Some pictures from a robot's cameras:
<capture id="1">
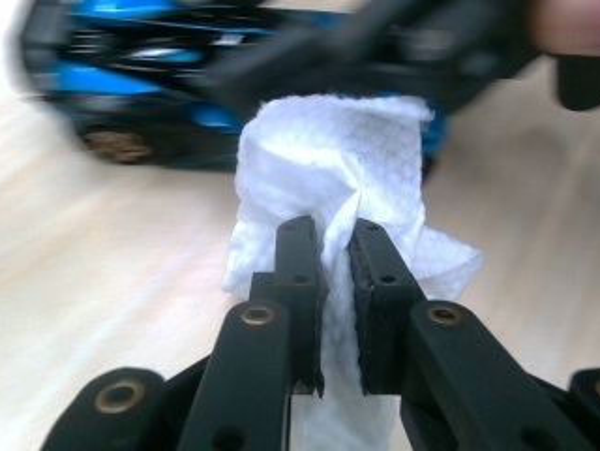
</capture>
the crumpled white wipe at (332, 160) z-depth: 0.084 metres
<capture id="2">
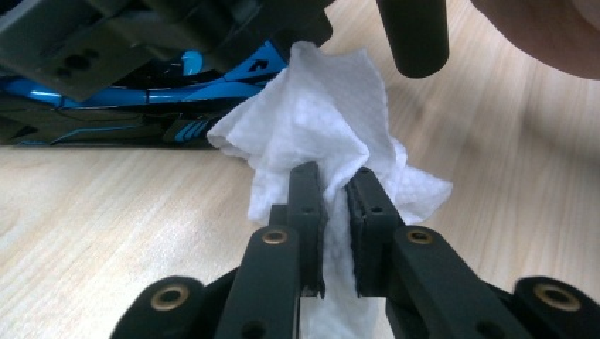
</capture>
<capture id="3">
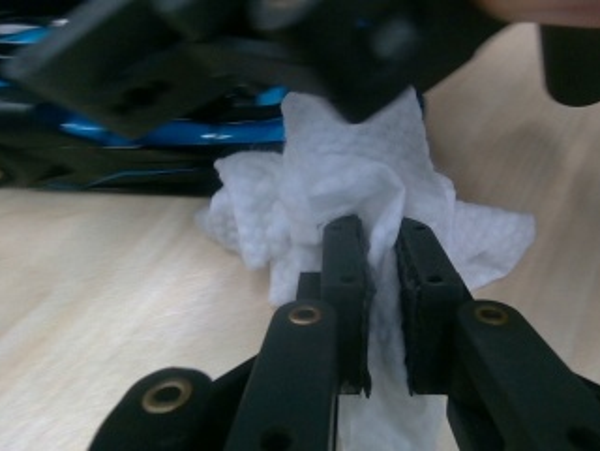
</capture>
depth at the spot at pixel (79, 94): 0.077 metres
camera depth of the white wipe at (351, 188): 0.083 metres
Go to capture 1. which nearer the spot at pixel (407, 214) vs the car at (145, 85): The spot at pixel (407, 214)
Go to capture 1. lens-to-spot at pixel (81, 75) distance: 0.122 metres
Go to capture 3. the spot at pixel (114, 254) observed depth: 0.109 metres
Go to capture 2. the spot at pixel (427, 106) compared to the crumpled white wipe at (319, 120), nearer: The crumpled white wipe at (319, 120)
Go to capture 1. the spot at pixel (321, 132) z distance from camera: 0.085 metres
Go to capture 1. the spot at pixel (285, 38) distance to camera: 0.104 metres
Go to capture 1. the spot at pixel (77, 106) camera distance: 0.120 metres
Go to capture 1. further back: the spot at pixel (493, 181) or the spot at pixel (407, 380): The spot at pixel (493, 181)
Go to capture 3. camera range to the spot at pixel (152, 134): 0.099 metres
